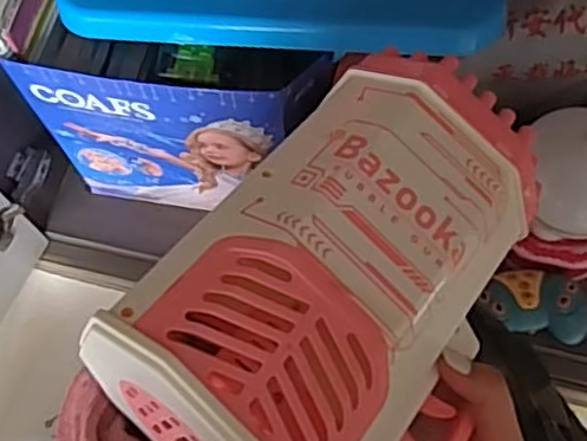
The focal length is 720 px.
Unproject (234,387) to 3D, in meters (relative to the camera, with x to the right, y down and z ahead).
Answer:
(-0.021, 0.058, 0.273)

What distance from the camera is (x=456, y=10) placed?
566 millimetres

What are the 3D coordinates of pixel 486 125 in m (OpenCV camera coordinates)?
(0.094, -0.047, 0.350)

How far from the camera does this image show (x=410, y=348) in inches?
12.32

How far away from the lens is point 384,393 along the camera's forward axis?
1.003ft

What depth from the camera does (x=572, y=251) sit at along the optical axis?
717 millimetres

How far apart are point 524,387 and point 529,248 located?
312mm

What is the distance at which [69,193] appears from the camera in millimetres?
834

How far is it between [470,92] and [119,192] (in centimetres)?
53.1

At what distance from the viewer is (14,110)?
28.11 inches

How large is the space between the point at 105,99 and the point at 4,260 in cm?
24.7

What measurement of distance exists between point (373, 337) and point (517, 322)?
45.6cm

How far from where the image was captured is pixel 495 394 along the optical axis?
1.123 ft

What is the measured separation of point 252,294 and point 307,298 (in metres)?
0.022

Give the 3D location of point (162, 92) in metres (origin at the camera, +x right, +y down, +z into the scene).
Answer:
(-0.106, -0.105, 0.578)

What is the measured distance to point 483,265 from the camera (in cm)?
34.9

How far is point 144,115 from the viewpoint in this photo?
0.616 metres
